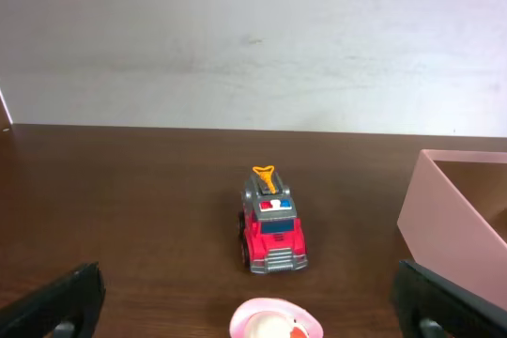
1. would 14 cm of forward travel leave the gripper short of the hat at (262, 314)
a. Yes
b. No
b
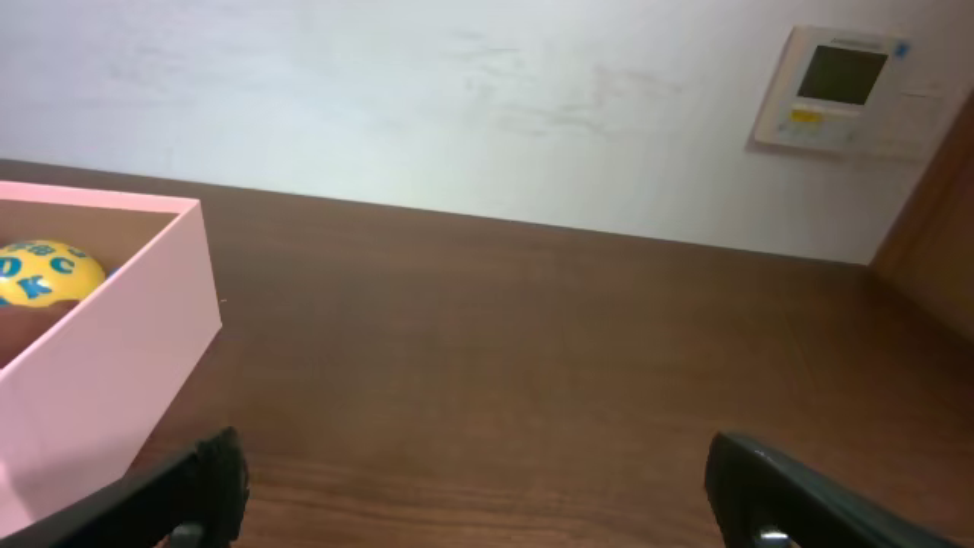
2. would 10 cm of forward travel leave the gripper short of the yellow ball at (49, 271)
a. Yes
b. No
a
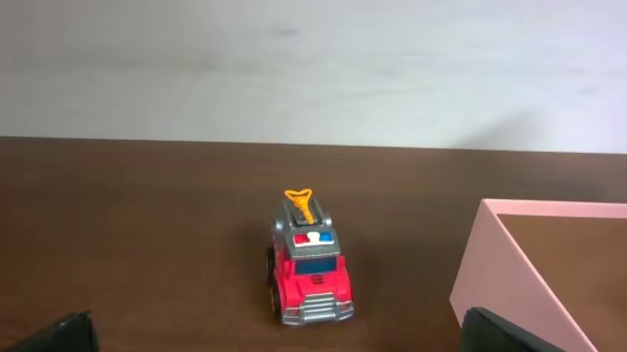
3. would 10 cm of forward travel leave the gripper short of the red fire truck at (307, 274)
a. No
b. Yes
b
